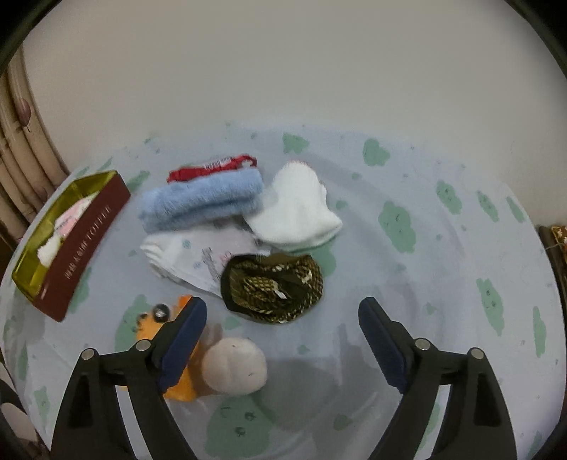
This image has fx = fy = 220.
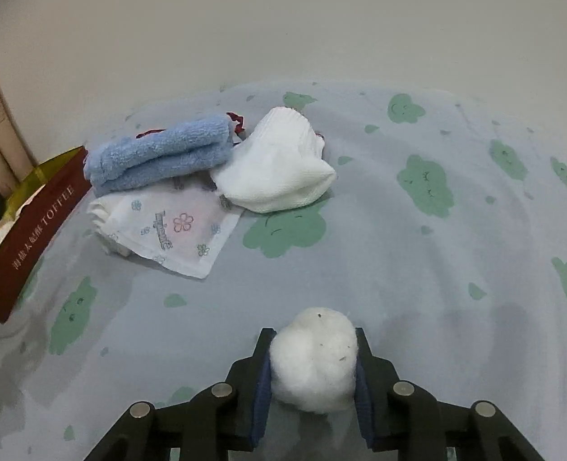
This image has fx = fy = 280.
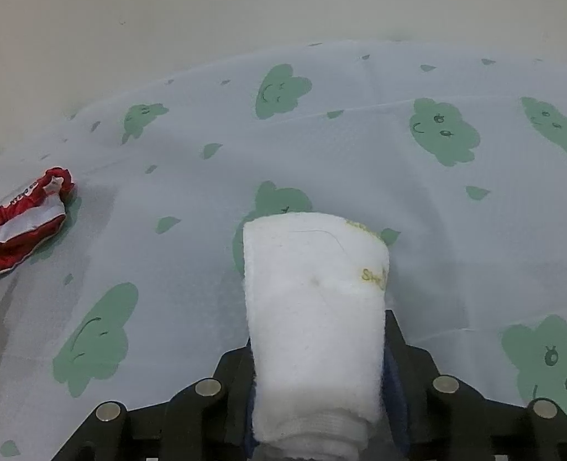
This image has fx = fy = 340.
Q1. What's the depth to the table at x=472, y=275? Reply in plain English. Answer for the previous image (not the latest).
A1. Depth: 127mm.

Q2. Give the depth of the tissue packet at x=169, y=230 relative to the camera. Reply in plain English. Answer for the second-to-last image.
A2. Looks like 172mm.

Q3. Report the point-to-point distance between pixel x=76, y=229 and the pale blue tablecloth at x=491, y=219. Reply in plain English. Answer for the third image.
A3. roughly 252mm

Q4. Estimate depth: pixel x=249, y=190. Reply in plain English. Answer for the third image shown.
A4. 186mm.

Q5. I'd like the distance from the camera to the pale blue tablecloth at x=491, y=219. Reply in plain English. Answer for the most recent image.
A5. It's 139mm away.

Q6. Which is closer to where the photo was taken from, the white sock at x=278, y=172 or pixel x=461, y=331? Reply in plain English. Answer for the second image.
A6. That would be pixel x=461, y=331.

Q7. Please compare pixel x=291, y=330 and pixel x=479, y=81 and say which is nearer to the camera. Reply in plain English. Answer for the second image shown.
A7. Pixel x=291, y=330 is closer to the camera.

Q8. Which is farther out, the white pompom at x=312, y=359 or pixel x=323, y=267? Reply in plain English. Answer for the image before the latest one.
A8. Pixel x=323, y=267 is the more distant one.

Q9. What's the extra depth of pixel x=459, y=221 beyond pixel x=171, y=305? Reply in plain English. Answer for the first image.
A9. Depth difference is 38mm.

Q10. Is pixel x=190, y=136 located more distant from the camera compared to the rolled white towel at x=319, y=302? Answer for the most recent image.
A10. yes

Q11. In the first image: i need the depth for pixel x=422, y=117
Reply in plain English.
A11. Its depth is about 281mm.

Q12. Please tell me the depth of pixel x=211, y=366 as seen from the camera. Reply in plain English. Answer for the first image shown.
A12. Looks like 114mm.

